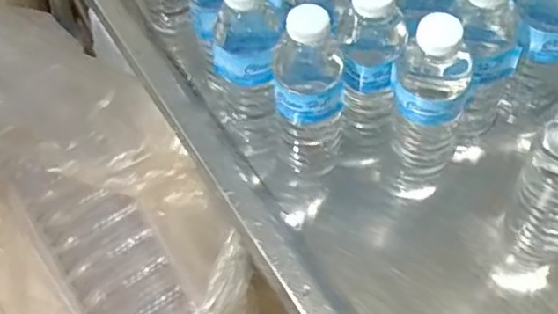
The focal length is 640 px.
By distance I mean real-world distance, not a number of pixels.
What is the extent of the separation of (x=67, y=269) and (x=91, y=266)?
0.148 ft

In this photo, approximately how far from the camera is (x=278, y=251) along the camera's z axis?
54.1cm

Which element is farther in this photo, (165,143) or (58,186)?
(58,186)

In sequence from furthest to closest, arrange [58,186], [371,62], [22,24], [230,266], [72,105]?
1. [58,186]
2. [72,105]
3. [22,24]
4. [230,266]
5. [371,62]

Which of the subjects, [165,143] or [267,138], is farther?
[165,143]

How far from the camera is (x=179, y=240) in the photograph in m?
0.95

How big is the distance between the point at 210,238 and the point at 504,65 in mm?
488

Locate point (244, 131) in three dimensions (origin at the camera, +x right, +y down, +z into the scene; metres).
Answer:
(-0.033, -0.025, 0.612)

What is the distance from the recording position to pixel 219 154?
0.59m

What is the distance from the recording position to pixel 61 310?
0.99 m

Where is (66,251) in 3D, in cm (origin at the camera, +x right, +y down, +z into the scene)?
(-36.0, 15.9, 109.1)

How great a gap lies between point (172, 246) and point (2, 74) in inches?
14.14

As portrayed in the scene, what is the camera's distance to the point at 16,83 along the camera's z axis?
0.96 meters

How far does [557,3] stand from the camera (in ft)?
1.65

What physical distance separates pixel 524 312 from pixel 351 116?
21.8 cm

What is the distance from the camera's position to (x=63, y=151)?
0.90 metres

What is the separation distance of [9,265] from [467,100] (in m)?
0.71

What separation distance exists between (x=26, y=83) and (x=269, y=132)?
531 mm

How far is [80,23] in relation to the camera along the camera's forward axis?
1.43 metres

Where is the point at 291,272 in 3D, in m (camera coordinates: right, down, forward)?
(0.011, 0.095, 0.529)

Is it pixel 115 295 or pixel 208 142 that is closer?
pixel 208 142

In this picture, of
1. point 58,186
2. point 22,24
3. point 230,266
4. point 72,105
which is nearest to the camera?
point 230,266

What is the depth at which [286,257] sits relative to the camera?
0.54 m
